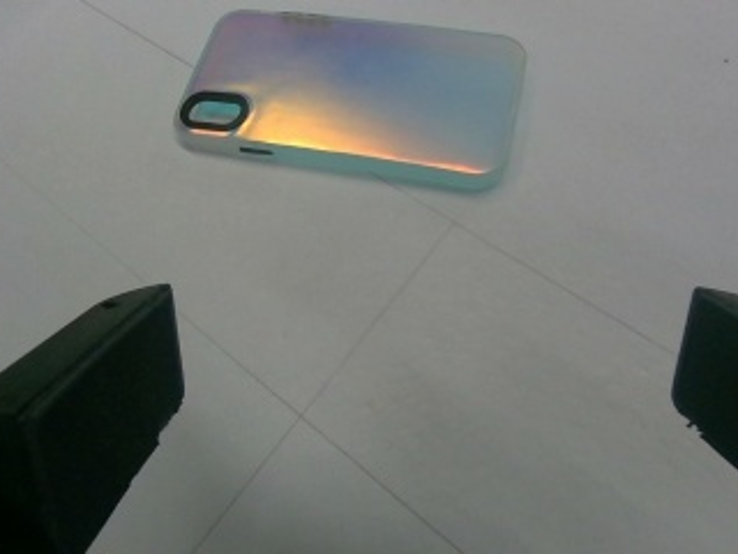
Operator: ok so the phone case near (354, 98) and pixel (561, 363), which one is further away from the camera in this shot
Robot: Probably the phone case near (354, 98).
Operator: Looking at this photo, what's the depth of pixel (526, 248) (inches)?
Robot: Depth: 7.4 in.
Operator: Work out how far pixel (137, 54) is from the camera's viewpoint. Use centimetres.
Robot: Pixel (137, 54) sits about 25.6 cm away.
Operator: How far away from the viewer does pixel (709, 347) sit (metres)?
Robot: It's roughly 0.083 m from the lens.
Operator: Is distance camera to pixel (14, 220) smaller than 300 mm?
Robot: yes
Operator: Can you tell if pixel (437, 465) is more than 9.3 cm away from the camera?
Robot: yes
